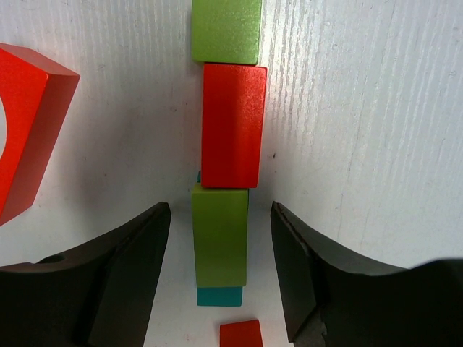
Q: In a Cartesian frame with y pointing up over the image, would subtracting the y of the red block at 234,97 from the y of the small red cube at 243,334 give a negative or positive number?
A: negative
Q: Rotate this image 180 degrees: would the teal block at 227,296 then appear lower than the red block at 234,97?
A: no
